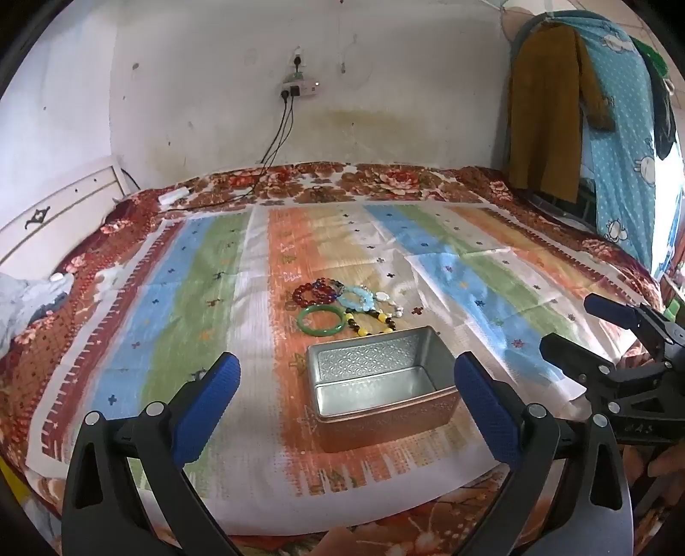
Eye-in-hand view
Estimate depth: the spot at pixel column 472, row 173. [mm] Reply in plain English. 1155 mm from the camera.
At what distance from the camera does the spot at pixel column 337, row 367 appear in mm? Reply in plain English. Depth: 282 mm.
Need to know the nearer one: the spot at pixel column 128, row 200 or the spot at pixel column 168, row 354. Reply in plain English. The spot at pixel column 168, row 354 is nearer the lens.
